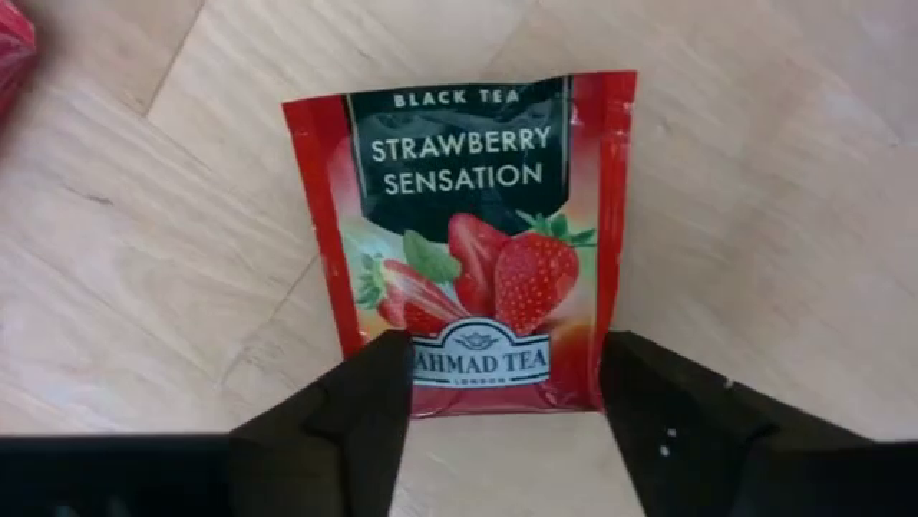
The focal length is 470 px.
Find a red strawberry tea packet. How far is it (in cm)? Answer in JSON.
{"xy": [464, 174], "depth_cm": 8.1}
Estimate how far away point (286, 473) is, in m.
0.044
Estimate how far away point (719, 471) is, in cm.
6.4
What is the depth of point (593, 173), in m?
0.081
